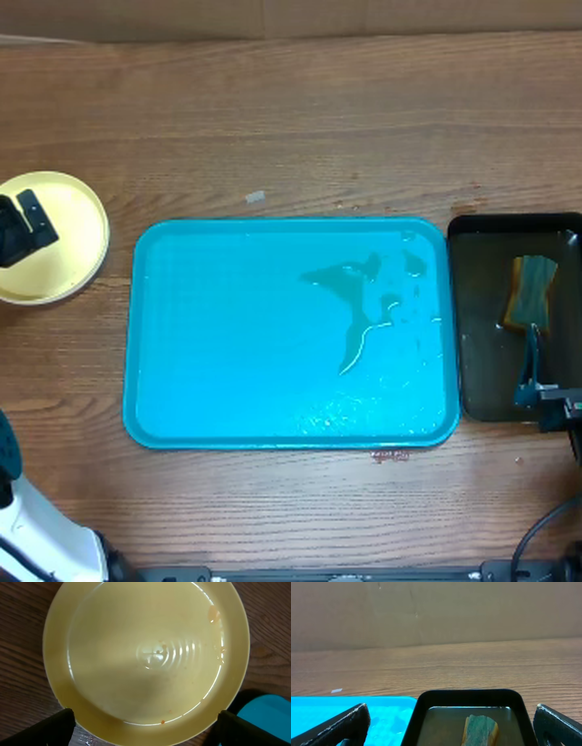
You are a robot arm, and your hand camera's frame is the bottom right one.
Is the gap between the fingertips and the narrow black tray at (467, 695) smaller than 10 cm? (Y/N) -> N
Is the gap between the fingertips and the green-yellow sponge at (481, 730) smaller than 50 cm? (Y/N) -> Y
